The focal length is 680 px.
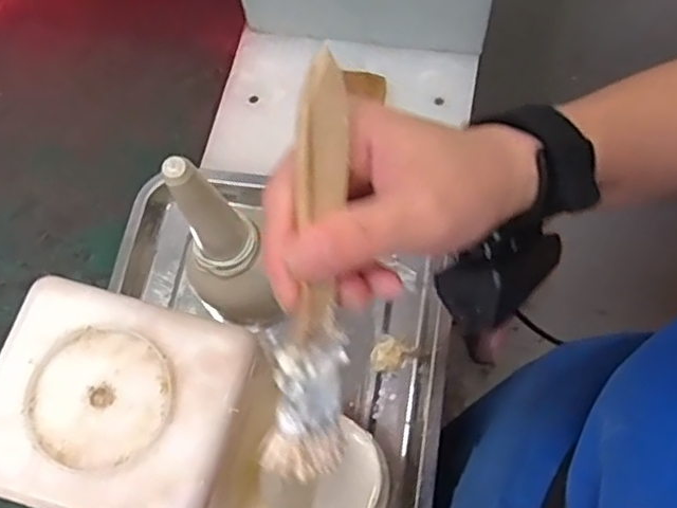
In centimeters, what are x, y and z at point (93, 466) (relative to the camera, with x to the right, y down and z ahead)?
(-13.5, 11.7, 37.0)

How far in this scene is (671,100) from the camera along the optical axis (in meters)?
0.330

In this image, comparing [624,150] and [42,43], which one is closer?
[624,150]

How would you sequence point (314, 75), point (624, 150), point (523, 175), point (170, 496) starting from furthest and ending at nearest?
1. point (170, 496)
2. point (624, 150)
3. point (523, 175)
4. point (314, 75)

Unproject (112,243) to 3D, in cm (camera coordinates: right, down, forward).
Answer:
(-22.2, -1.0, 65.9)

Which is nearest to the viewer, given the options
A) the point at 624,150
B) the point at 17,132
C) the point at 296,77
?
the point at 624,150

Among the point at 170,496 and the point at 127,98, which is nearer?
the point at 170,496

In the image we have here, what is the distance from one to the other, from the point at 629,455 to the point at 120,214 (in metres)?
0.556

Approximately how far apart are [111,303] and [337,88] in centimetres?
25.5

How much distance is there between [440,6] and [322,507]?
469mm

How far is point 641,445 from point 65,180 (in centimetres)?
63.0

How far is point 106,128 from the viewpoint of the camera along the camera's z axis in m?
0.727

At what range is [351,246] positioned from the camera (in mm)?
214

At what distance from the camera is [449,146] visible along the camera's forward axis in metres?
0.249

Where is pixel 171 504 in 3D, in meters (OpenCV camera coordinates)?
(-0.091, 0.136, 0.365)

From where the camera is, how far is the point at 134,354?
395 mm

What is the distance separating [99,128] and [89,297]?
14.64 inches

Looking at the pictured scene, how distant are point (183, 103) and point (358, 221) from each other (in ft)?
1.853

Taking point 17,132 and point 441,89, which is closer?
point 441,89

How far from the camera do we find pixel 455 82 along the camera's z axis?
663 mm

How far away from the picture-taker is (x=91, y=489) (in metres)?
0.368

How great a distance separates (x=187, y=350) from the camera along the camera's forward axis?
398 mm

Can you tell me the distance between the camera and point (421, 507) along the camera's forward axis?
19.46 inches
